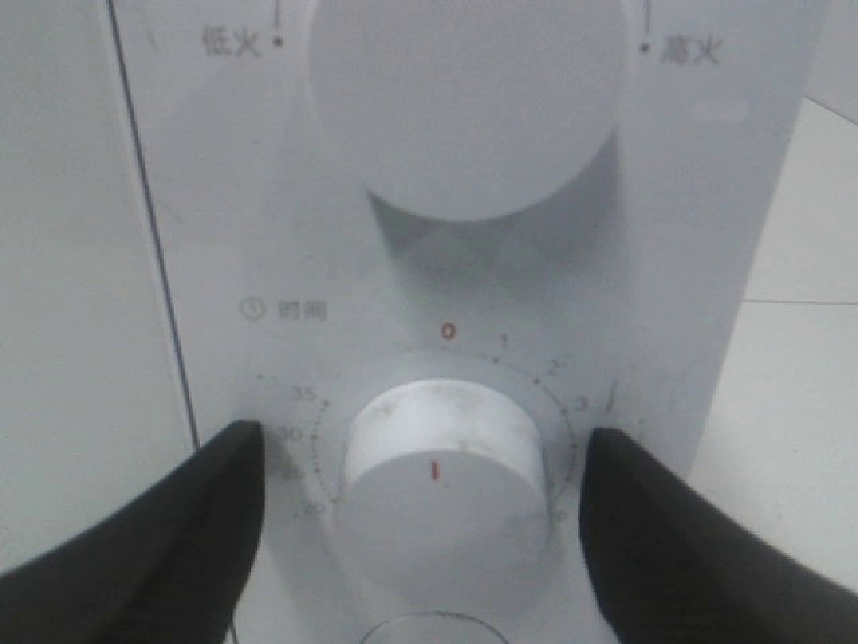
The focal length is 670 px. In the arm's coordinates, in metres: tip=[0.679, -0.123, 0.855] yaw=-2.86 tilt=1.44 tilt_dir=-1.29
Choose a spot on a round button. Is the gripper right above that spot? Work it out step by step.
Round button: at (463, 108)
Going straight down, the gripper lands at: (430, 470)
Gap right in the picture ≈ 0.001 m
Gap up in the picture ≈ -0.013 m (measured parallel to the ground, though from here the point appears above the landing spot)
Picture right, in the arm's axes = (cos(yaw), sin(yaw)) = (cos(-2.86), sin(-2.86)) = (-0.961, -0.278)
Picture up, in the arm's axes = (-sin(yaw), cos(yaw)) = (0.278, -0.961)
Move = gap right · picture right + gap up · picture up = 0.001 · (-0.961, -0.278) + (-0.013) · (0.278, -0.961) = (-0.005, 0.012) m
Goal = tip + move = (0.679, -0.123) + (-0.005, 0.012) = (0.674, -0.111) m
Length of the move = √((-0.005)² + 0.012²) = 0.013 m
Lined up (within 0.02 m)? 0.013 < 0.02, so yes
